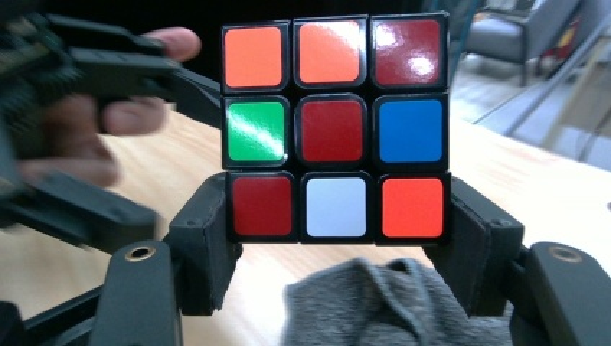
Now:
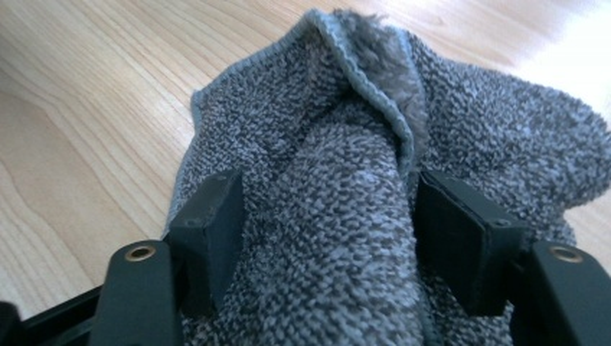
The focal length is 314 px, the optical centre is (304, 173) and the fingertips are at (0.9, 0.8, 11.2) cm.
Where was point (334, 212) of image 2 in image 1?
out of view
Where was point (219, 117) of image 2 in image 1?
[308, 307]
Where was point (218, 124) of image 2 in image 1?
[308, 312]
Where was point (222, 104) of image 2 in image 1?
[309, 298]
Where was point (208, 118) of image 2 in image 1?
[299, 306]
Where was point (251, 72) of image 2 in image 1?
[328, 279]
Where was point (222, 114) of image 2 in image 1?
[310, 305]
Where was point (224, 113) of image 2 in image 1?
[311, 304]
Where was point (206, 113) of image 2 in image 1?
[298, 301]
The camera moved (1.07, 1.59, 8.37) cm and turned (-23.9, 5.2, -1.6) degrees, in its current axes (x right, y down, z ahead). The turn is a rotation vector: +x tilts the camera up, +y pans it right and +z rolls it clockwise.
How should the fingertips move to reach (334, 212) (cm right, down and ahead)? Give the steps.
Same point in image 1: out of view, so can't triangulate
Estimated depth ≈ 6.7 cm
Right of the camera = (x − centre x) × depth / focal length = (334 − 304) × 6.7 / 314 = 0.6 cm
Down from the camera = (y − centre y) × depth / focal length = (212 − 173) × 6.7 / 314 = 0.8 cm
From the fingertips = (right, down, depth) − fingertips = (0.6, 0.8, 6.7) − (0.9, 0.8, 11.2) = (-0.3, 0.0, -4.5) cm
Between the fingers? maybe
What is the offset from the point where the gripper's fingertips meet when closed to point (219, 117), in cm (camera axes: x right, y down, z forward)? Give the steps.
Same point in image 1: (308, 307)
Lens distortion: small
With the camera's turn undone = (308, 307) rotated by (23.9, -5.2, 1.6) degrees = (278, 168)
Disparity in x = 278 − 219 = 59 px
Pixels from centre = 278 − 304 = -26 px
Depth = (focal length × move right − pixels from centre × move ahead) / disparity = (314 × 1.07 − (-26) × 8.37) / 59 = (335.98 − (-217.62)) / 59 = 553.6 / 59 = 9.4 cm
Right of the camera = (x − centre x) × depth / focal length = (219 − 304) × 9.4 / 314 = -2.5 cm
Down from the camera = (y − centre y) × depth / focal length = (117 − 173) × 9.4 / 314 = -1.7 cm
From the fingertips = (right, down, depth) − fingertips = (-2.5, -1.7, 9.4) − (0.9, 0.8, 11.2) = (-3.4, -2.5, -1.8) cm
Between the fingers? no
